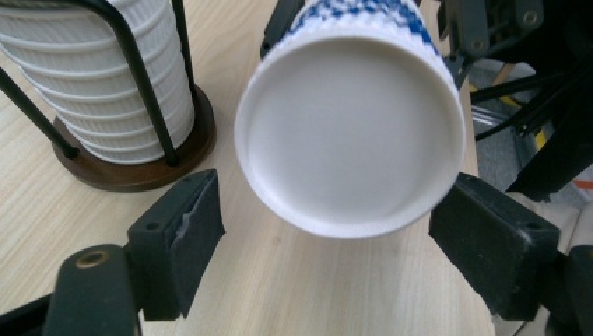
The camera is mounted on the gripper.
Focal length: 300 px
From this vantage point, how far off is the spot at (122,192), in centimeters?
19.7 cm

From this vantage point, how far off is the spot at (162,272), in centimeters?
6.7 cm

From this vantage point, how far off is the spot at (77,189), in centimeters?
19.6 cm

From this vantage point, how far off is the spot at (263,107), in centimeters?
6.7 cm

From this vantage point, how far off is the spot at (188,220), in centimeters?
7.5 cm

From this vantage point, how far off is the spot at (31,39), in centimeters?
11.8 cm

